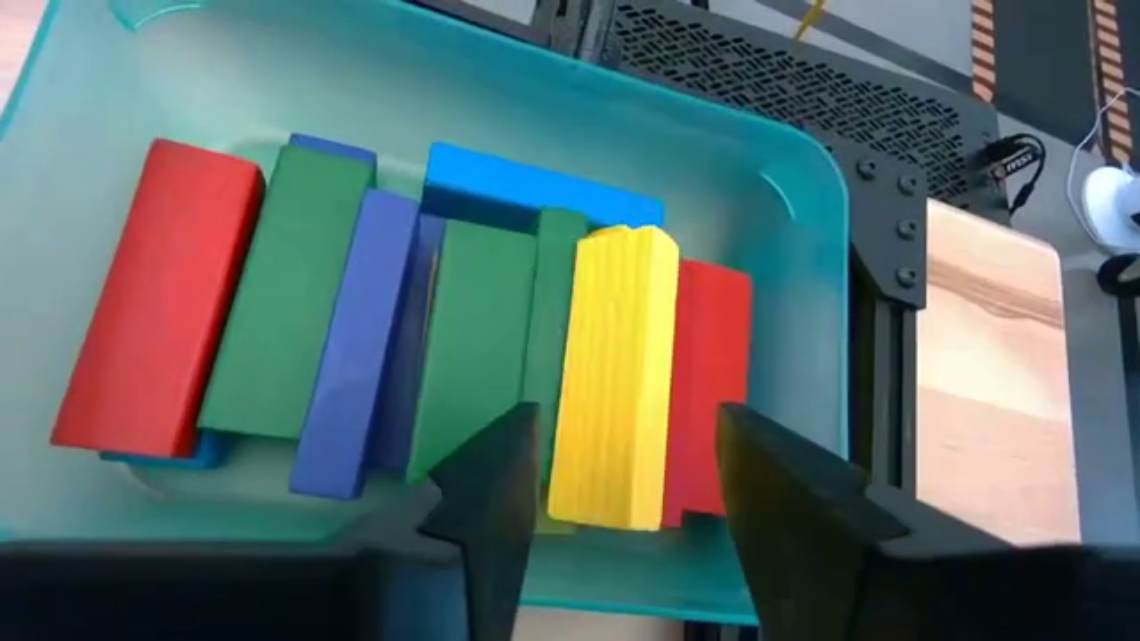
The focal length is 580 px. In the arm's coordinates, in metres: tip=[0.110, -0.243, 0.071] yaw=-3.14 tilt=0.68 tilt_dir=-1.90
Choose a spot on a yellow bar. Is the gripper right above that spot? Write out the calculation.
Yellow bar: at (613, 364)
Where the gripper would land: (588, 433)
Offset right in the image ≈ 0.006 m
Offset up in the image ≈ 0.017 m
Image right, in the arm's axes = (cos(yaw), sin(yaw)) = (cos(-3.14), sin(-3.14)) = (-1.000, -0.002)
Image up, in the arm's axes = (-sin(yaw), cos(yaw)) = (0.002, -1.000)
Move = offset right × image right + offset up × image up = 0.006 × (-1.000, -0.002) + 0.017 × (0.002, -1.000) = (-0.006, -0.017) m
Goal = tip + move = (0.110, -0.243) + (-0.006, -0.017) = (0.104, -0.260) m
Distance to move = √((-0.006)² + (-0.017)²) = 0.018 m
Lined up (within 0.02 m)? 0.018 < 0.02, so yes
